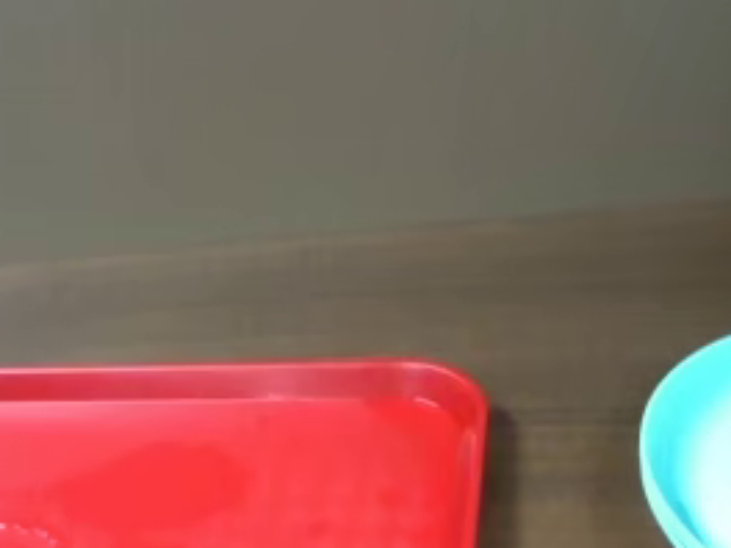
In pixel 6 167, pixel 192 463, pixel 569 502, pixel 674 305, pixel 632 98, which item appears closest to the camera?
pixel 569 502

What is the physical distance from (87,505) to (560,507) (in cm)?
21.1

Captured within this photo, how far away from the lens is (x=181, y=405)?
0.471 metres

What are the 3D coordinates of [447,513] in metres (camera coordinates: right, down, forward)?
(0.033, 0.098, 0.371)

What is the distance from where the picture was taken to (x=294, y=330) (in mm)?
527

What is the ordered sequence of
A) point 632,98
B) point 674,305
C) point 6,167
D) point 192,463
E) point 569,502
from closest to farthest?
point 569,502 < point 192,463 < point 674,305 < point 632,98 < point 6,167

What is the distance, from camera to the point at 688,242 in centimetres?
55.4

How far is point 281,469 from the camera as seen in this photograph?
412 mm

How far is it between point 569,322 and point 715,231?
13.6 centimetres

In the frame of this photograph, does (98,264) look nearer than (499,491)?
No

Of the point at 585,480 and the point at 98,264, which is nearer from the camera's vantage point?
the point at 585,480

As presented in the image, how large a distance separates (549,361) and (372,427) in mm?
100

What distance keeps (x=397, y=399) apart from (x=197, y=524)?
116 millimetres

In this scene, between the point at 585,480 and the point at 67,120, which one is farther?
the point at 67,120

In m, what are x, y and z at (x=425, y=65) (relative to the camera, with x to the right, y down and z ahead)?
(0.038, -0.133, 0.573)

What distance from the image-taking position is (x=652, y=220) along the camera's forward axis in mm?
587

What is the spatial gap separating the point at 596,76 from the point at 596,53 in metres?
0.014

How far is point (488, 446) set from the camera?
1.335 feet

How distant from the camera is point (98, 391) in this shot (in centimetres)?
48.5

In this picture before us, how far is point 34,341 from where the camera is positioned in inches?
22.29

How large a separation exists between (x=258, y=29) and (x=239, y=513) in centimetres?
32.1

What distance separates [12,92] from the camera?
2.027 ft

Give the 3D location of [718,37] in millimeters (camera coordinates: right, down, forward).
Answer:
(213, -143, 543)
